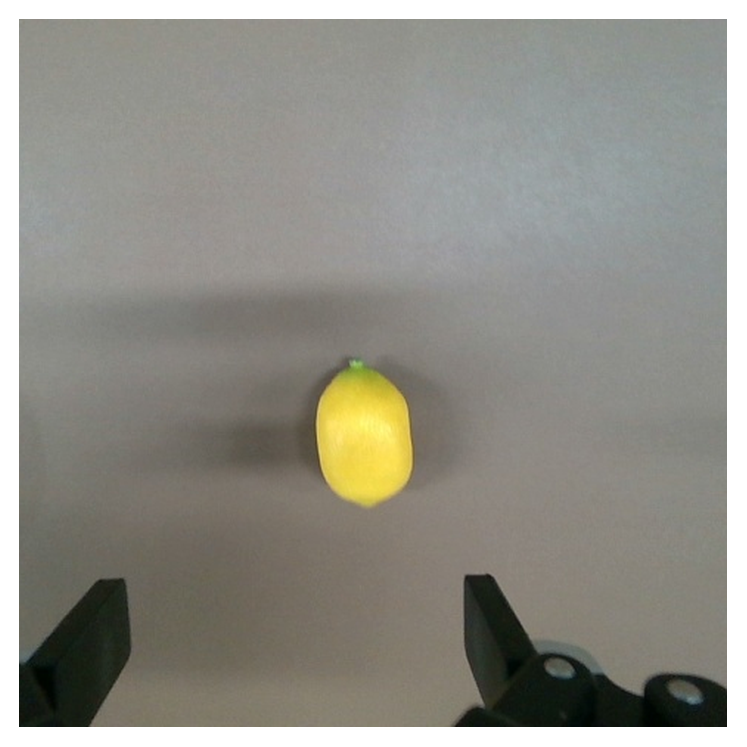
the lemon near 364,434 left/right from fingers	Right 30 millimeters.
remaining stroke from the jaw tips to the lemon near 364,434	174 millimeters.
